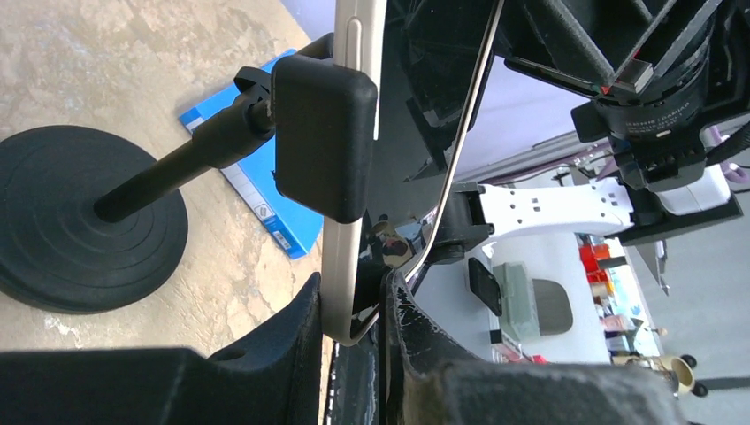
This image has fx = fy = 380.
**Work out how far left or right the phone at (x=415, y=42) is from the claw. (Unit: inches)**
0.7 inches right, approximately.

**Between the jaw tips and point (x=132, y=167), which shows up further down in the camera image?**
The jaw tips are further down in the camera image.

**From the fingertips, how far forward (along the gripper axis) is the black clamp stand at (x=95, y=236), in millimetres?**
Approx. 55 millimetres.

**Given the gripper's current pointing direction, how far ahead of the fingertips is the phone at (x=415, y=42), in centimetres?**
3.1 centimetres ahead.

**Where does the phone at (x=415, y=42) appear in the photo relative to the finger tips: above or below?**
The phone at (x=415, y=42) appears above the finger tips in the photo.

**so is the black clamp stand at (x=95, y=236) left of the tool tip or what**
yes

